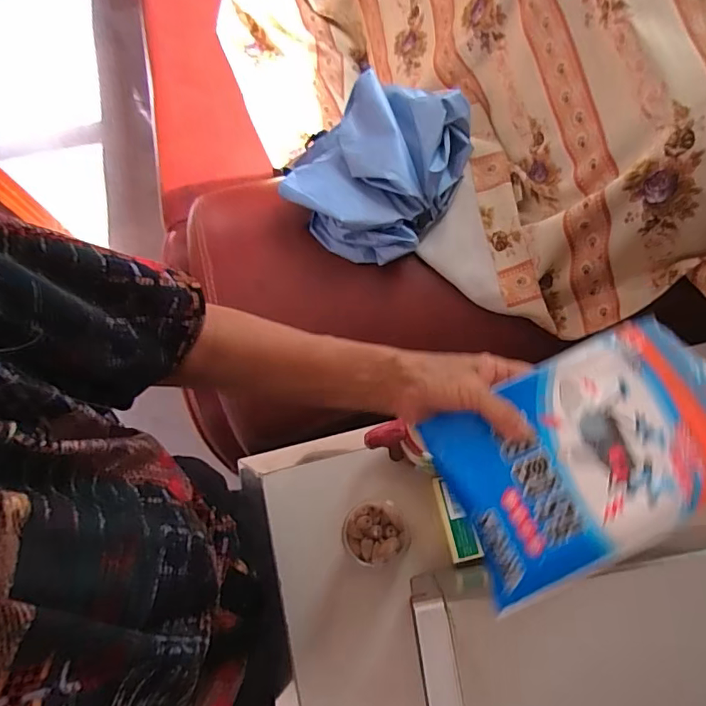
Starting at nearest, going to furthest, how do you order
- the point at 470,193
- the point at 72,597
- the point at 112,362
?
the point at 72,597 < the point at 112,362 < the point at 470,193

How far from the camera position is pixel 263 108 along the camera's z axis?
3.766 ft

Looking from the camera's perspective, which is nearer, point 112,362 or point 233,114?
point 112,362

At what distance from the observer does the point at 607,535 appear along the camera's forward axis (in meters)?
0.314

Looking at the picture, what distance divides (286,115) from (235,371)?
0.884 m

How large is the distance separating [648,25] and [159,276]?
1.993 feet

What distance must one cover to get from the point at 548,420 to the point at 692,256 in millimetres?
425

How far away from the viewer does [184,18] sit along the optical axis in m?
1.294

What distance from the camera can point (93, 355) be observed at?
0.293 meters

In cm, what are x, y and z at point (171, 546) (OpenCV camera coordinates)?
(-10.9, 12.1, 31.5)

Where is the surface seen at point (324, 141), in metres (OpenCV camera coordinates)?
(-0.035, -0.305, 0.765)

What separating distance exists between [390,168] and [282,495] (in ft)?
1.547

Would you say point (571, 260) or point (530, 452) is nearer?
point (530, 452)

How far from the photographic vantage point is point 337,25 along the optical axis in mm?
1181

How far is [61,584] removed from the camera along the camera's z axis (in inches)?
9.49

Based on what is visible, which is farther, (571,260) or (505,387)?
(571,260)

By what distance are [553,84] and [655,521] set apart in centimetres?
60.8

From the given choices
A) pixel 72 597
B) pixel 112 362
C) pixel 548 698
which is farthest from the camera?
pixel 548 698

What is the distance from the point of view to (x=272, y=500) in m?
0.687

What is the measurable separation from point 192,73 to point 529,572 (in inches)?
49.62

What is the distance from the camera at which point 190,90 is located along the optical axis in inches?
46.65

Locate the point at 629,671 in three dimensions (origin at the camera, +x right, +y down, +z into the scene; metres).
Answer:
(0.211, 0.244, 0.340)

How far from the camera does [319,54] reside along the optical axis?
1.151 metres
